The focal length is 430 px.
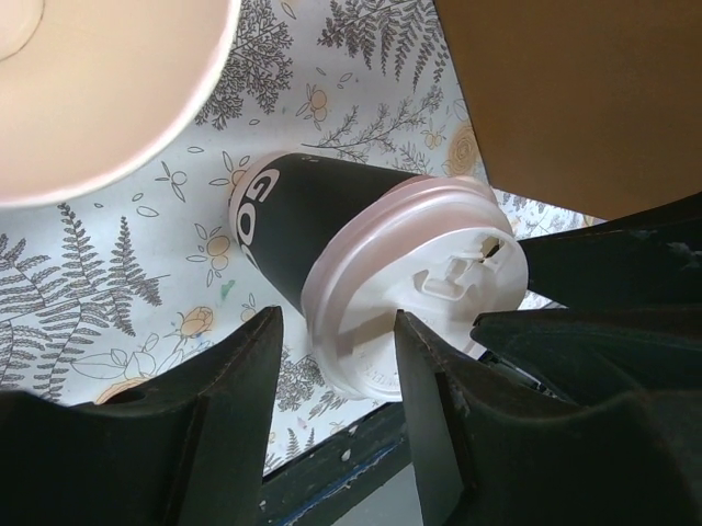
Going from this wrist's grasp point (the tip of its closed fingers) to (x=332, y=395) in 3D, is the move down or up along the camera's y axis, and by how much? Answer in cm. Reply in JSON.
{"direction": "down", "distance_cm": 8.5}

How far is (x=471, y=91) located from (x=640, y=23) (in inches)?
4.80

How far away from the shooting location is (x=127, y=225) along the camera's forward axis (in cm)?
18.9

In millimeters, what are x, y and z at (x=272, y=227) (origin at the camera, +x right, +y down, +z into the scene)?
(-29, -16, 178)

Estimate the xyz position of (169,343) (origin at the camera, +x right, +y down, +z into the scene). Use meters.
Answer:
(-0.091, 0.040, 0.226)

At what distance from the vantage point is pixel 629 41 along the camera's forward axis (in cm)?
20.0

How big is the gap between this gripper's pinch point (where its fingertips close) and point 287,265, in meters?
0.031

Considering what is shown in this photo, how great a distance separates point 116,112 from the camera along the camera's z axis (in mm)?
88

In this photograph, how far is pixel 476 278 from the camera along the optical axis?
0.154 metres

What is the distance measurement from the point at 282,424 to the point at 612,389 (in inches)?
9.11

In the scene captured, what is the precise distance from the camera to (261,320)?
0.417ft

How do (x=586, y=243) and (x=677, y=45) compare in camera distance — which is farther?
(x=677, y=45)

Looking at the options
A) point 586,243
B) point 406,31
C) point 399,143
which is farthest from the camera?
point 399,143

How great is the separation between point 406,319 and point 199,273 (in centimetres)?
13.2

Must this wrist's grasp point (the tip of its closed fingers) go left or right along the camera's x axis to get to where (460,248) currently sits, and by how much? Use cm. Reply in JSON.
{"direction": "right", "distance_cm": 3.9}

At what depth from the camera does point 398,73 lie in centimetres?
26.2

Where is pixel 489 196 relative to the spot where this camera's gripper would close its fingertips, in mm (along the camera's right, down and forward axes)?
(53, -43, 2)

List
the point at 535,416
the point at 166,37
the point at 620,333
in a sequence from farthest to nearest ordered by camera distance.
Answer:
1. the point at 620,333
2. the point at 166,37
3. the point at 535,416

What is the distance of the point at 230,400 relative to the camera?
84 millimetres

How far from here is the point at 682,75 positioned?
0.634 ft

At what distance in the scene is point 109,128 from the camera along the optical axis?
3.30 inches

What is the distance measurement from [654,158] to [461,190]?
16.8 cm

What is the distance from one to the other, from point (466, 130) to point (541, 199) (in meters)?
0.085

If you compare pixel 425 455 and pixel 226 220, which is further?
pixel 226 220

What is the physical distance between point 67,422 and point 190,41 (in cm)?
7.4

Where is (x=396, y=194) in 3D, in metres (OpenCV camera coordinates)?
(0.017, -0.023, 0.137)
